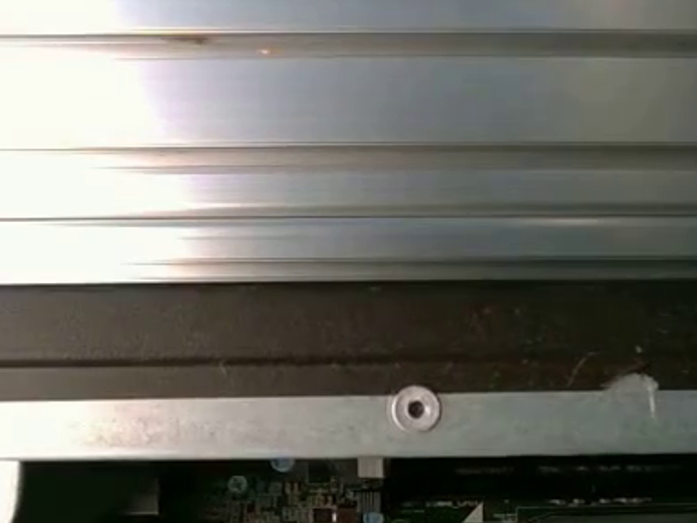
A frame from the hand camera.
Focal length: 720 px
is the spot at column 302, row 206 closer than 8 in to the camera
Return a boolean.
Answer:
false
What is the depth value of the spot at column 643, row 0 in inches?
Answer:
9.7
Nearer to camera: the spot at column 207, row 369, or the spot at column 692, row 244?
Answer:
spot at column 207, row 369
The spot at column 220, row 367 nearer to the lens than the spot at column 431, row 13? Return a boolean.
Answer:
true
